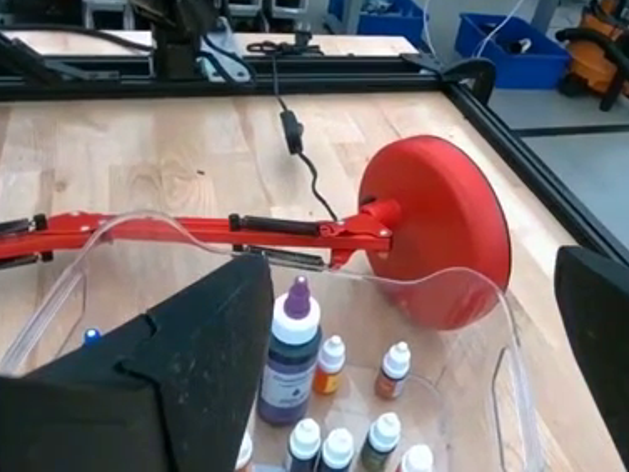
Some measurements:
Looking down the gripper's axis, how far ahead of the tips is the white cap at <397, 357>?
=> Approx. 20.4cm.
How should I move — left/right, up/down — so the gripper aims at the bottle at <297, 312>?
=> Roughly 4.8cm to the left and 12.3cm down.
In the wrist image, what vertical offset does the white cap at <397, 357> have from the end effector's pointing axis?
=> Shift 19.1cm down to line up.
